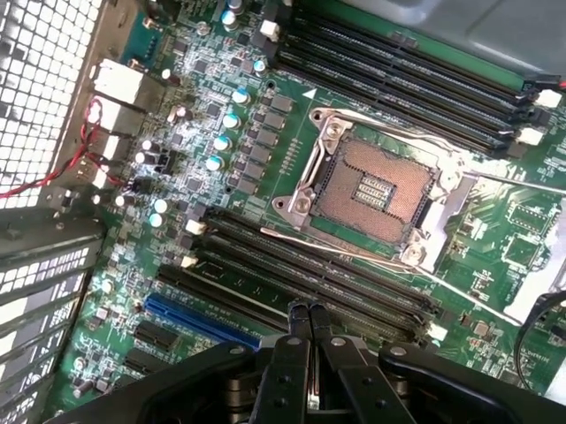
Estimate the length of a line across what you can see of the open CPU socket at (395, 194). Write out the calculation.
Actual size ≈ 8.4 cm
Edge pixels: (309, 160), (450, 217)
Size in pixels = √((450 - 309)² + (217 - 160)²) = 152 px
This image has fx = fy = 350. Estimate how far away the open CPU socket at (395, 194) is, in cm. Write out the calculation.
Depth = focal length × actual size / size in pixels = 350 × 8.4 / 152 = 19.3 cm
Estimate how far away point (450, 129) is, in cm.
19.1
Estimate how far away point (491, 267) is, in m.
0.201
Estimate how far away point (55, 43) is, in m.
0.153
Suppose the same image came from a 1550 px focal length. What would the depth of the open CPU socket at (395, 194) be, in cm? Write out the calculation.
Depth = focal length × actual size / size in pixels = 1550 × 8.4 / 152 = 85.7 cm
